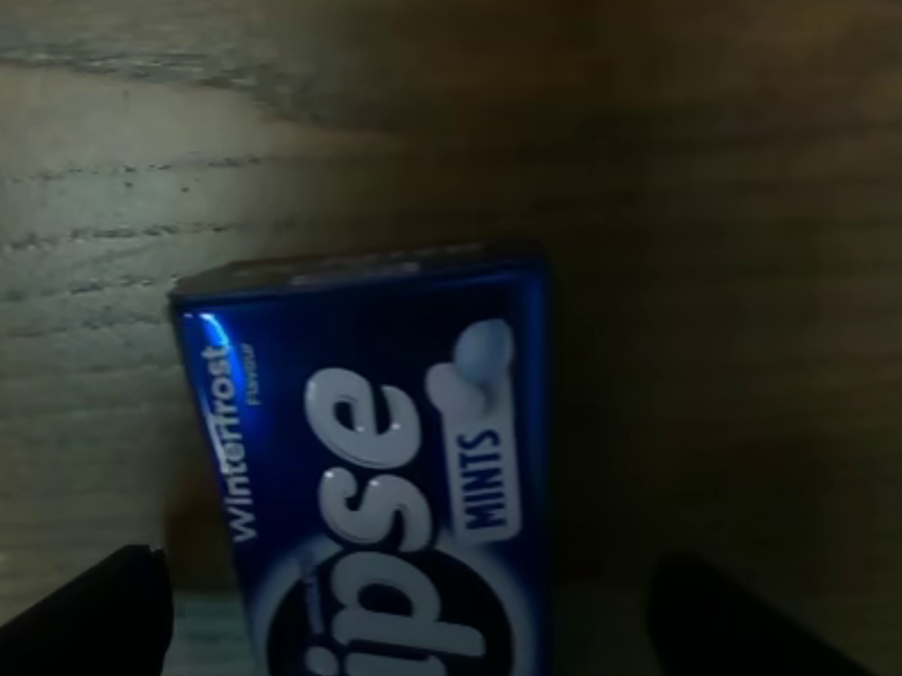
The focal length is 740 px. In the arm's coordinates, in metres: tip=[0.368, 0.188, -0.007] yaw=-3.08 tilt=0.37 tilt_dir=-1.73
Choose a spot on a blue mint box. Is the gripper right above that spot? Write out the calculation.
Blue mint box: at (380, 503)
Going straight down, the gripper lands at: (426, 545)
Gap right in the picture ≈ -0.004 m
Gap up in the picture ≈ 0.012 m
Picture right, in the arm's axes = (cos(yaw), sin(yaw)) = (cos(-3.08), sin(-3.08)) = (-0.998, -0.062)
Picture up, in the arm's axes = (-sin(yaw), cos(yaw)) = (0.062, -0.998)
Move = gap right × picture right + gap up × picture up = -0.004 × (-0.998, -0.062) + 0.012 × (0.062, -0.998) = (0.005, -0.012) m
Target = tip + move = (0.368, 0.188) + (0.005, -0.012) = (0.373, 0.176) m
Distance to move = √(0.005² + (-0.012)²) = 0.013 m
Lined up (within 0.02 m)? 0.013 < 0.02, so yes
